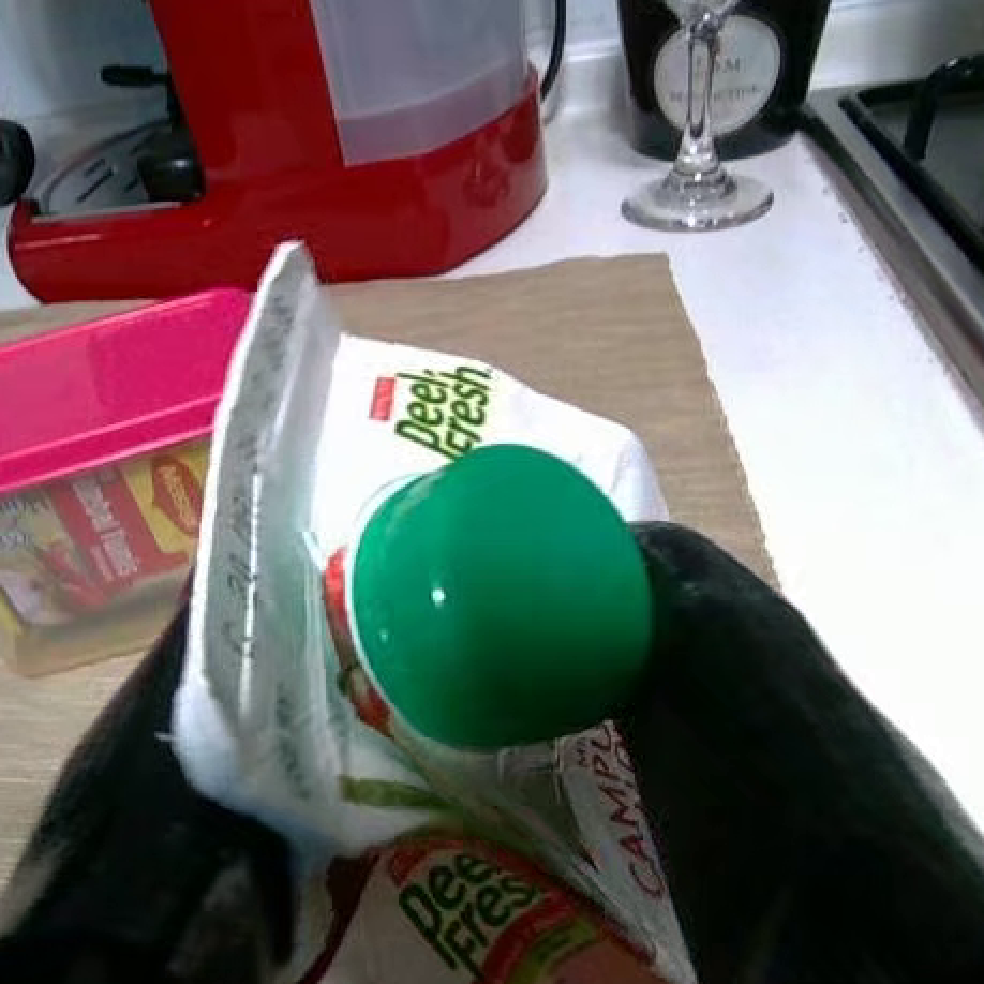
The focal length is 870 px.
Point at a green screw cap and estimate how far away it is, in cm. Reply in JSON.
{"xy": [502, 594], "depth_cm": 6.8}
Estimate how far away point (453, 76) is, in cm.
34.8
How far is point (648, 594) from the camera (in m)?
0.073
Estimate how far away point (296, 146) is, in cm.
35.5
